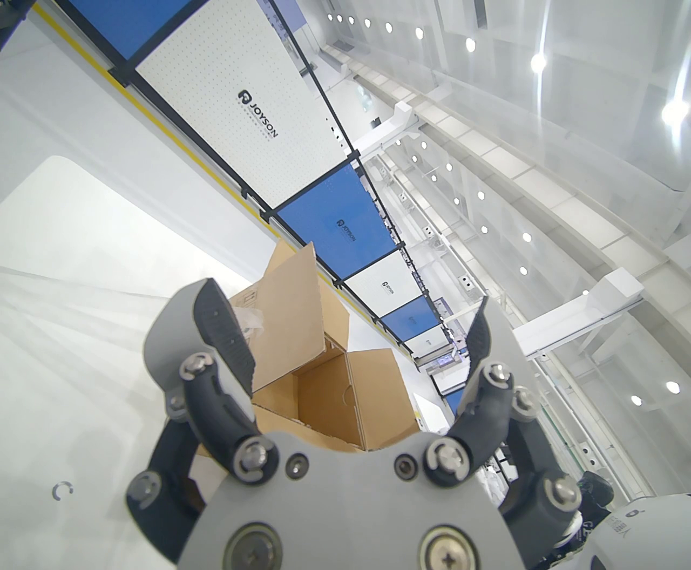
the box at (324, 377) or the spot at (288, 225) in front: The box at (324, 377)
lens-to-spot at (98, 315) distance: 0.34 metres
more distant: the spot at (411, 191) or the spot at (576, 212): The spot at (411, 191)
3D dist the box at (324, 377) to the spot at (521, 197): 10.46 metres
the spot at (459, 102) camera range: 9.13 metres
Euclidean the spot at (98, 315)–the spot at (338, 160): 2.51 metres
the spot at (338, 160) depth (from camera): 2.50 metres
